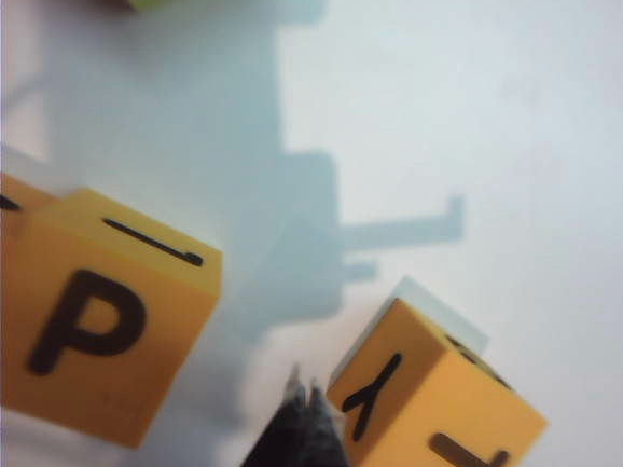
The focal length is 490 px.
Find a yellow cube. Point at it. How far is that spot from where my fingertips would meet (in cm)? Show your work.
Where the fingertips would meet: at (305, 399), depth: about 9.6 cm
Yellow cube: at (111, 291), depth: about 12.8 cm
Ahead = object depth - fingertip depth = 12.8 - 9.6 = 3.2 cm
Right of the fingertips: about -5.3 cm
Down from the fingertips: about -1.6 cm
Distance = sqrt(ahead^2 + right^2 + down^2) = sqrt(3.2^2 + (-5.3)^2 + (-1.6)^2) = 6.4 cm
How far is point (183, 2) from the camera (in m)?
0.161
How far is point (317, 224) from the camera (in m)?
0.189
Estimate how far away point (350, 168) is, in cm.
18.7
